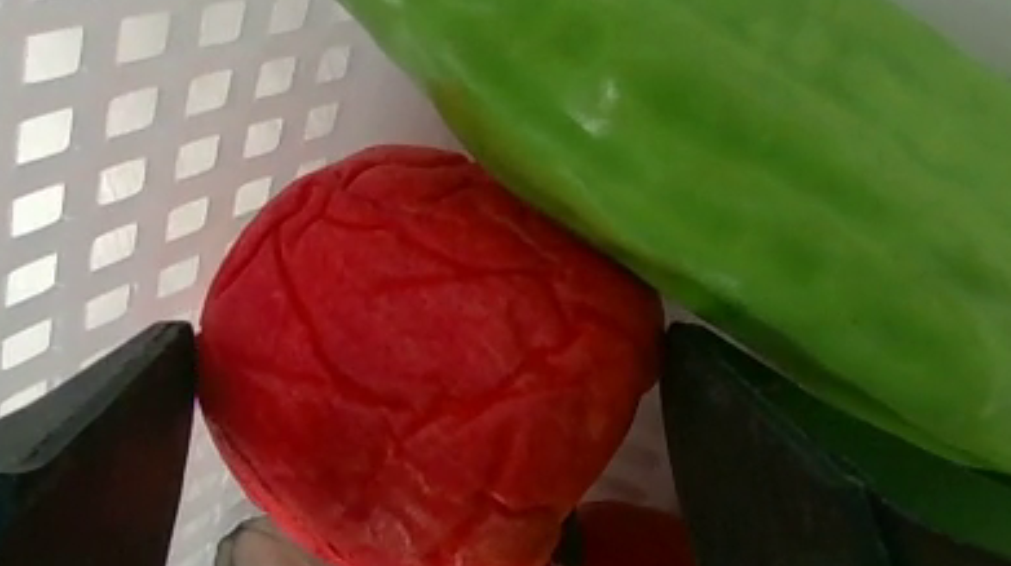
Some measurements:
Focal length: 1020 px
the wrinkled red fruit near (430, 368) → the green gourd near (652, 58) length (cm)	5
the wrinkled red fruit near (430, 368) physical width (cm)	6
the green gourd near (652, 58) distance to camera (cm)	12
